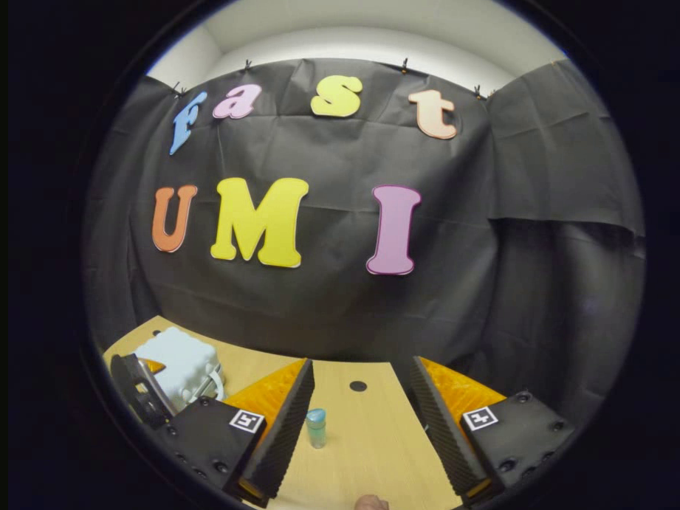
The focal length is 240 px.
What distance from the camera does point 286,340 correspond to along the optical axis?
0.750 metres

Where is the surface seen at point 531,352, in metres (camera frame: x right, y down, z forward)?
(0.659, 0.394, 0.534)

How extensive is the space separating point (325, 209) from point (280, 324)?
17.92 inches

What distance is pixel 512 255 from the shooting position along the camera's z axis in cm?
69.9

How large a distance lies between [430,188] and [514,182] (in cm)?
37.1

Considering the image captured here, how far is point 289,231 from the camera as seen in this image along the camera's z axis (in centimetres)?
70.9

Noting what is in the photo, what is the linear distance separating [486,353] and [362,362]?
510mm

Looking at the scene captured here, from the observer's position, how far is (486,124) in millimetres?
733

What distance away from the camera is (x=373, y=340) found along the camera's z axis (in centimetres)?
75.2

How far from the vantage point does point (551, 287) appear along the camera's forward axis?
0.522 metres

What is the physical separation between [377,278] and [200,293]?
64.4 centimetres

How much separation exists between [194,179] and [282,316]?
0.672m

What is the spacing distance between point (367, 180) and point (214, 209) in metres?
0.540

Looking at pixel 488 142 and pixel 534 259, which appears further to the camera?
pixel 488 142

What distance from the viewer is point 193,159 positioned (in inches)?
28.63

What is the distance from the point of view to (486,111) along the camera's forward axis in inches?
29.03

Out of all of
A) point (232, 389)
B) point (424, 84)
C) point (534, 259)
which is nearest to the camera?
point (232, 389)

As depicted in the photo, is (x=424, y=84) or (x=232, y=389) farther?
(x=424, y=84)

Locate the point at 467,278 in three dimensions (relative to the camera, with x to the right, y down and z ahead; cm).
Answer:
(46.5, 9.9, 75.4)

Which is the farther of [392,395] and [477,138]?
[477,138]

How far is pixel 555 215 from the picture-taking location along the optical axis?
1.666 feet

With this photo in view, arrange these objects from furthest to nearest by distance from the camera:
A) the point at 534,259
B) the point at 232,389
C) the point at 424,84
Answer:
the point at 424,84 → the point at 534,259 → the point at 232,389

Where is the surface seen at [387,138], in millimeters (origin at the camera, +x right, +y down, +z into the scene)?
(159, -474, 720)
